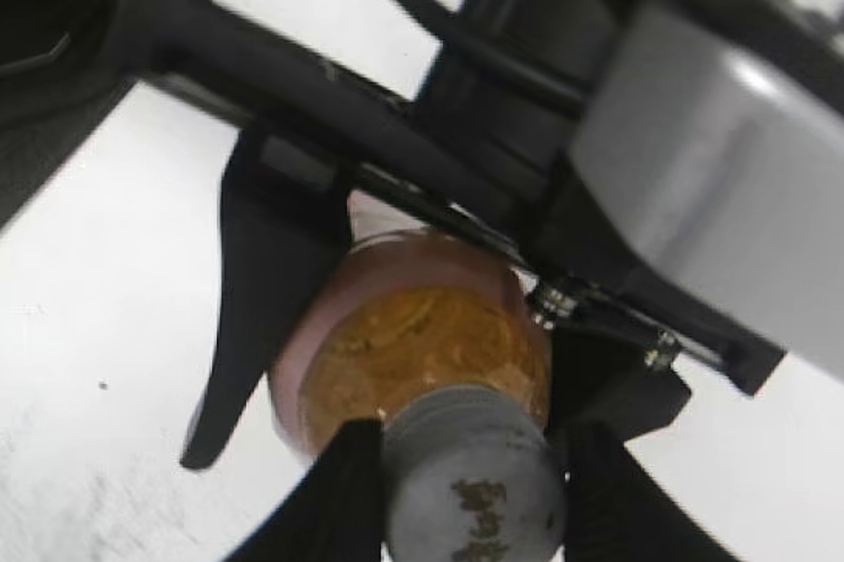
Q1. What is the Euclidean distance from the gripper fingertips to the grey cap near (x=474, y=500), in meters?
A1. ~0.010 m

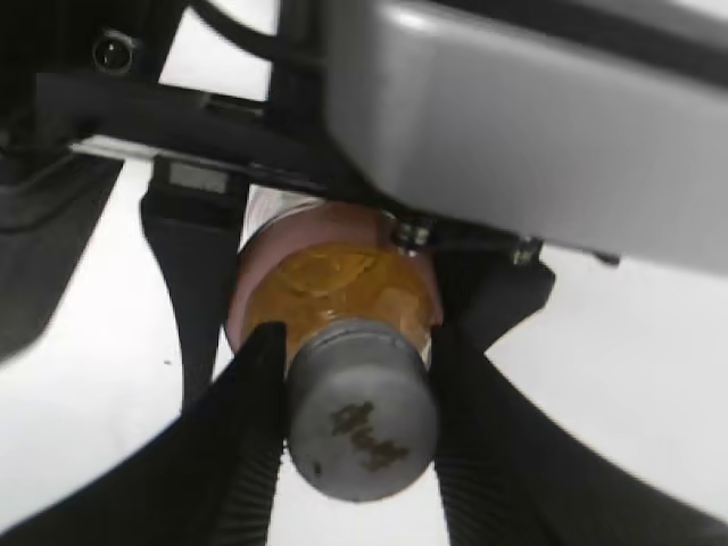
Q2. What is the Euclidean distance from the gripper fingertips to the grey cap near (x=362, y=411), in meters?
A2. ~0.023 m

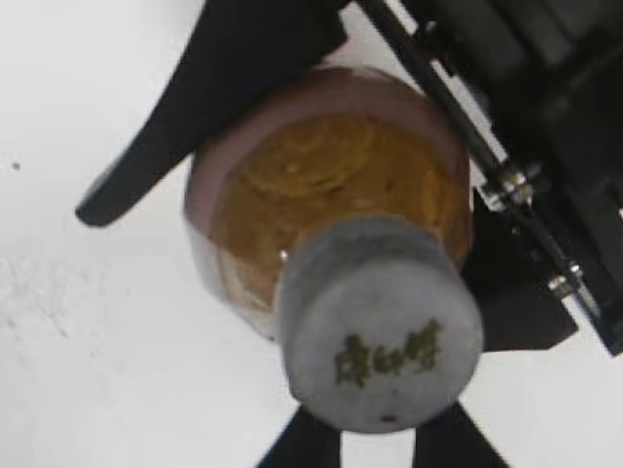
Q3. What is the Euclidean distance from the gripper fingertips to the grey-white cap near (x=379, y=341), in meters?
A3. ~0.037 m

